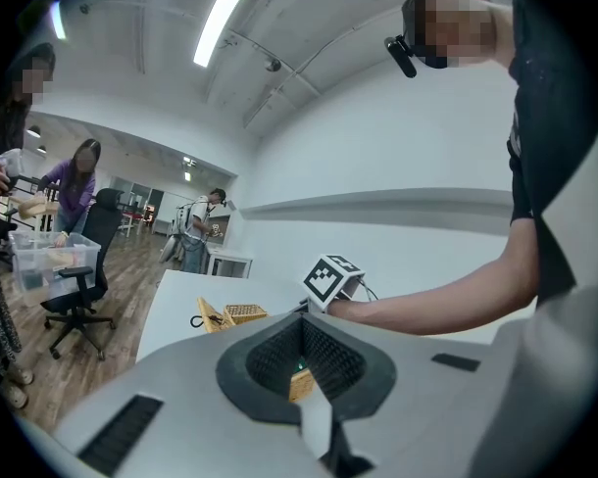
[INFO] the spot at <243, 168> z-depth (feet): 9
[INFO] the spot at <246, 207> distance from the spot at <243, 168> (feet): 3
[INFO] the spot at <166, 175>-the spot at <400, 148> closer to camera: spot at <400, 148>
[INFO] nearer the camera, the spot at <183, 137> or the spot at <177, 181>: spot at <183, 137>
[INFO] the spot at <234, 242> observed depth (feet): 9
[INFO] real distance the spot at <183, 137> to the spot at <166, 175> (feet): 12
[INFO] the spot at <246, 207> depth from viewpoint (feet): 8
